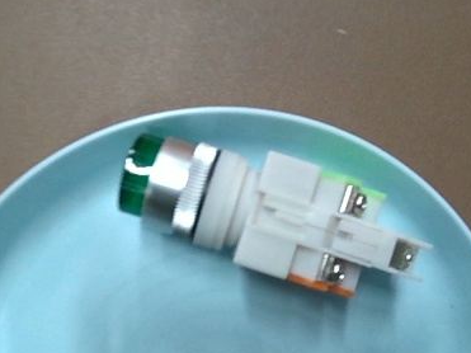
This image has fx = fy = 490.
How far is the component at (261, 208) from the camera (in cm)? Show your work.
True span ≈ 8.2 cm
Edges: (124, 163), (415, 260)
Apparent span = √((415 − 124)² + (260 − 163)²) = 307 px
Distance = focal length × true span / apparent span = 490 × 8.2 / 307 = 13.1 cm
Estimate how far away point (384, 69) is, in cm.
16.0
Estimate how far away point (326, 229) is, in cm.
12.8
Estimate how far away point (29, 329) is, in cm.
15.7
